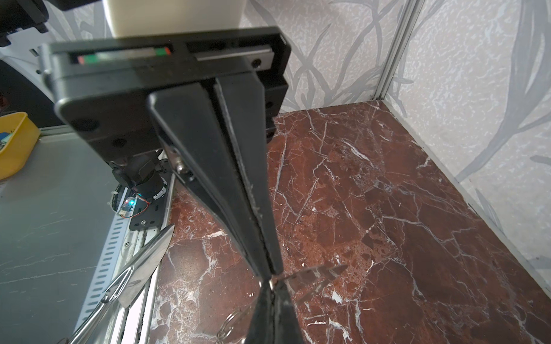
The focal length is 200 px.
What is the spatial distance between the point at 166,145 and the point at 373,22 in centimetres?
75.5

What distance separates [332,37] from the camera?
63.5 centimetres

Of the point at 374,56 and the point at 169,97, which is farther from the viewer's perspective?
the point at 374,56

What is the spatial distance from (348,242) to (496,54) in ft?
1.583

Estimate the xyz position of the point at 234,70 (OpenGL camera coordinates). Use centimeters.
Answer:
(-1.7, 4.0, -8.5)

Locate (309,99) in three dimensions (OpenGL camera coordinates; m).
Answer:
(0.128, 0.258, -0.774)

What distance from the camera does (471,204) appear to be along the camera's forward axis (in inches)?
19.24

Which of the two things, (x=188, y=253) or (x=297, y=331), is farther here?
(x=188, y=253)

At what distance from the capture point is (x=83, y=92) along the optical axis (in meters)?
0.064

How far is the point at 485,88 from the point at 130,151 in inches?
26.40

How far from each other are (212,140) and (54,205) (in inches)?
27.29

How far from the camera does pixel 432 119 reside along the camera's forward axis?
0.598 metres

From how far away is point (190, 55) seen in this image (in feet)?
0.268

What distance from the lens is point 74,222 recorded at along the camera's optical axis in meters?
0.469

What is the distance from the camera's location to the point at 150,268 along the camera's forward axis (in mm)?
400

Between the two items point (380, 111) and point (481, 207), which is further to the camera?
point (380, 111)

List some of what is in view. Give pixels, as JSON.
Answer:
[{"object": "keyring", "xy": [231, 325]}]

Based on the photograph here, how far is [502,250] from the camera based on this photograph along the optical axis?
0.417 metres
